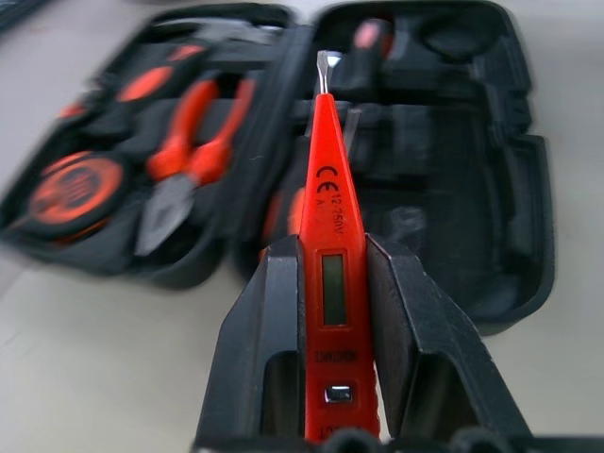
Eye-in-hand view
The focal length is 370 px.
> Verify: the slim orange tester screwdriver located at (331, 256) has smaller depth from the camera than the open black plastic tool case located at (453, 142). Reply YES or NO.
YES
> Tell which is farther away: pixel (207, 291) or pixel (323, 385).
pixel (207, 291)
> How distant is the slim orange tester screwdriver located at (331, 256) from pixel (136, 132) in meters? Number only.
0.202
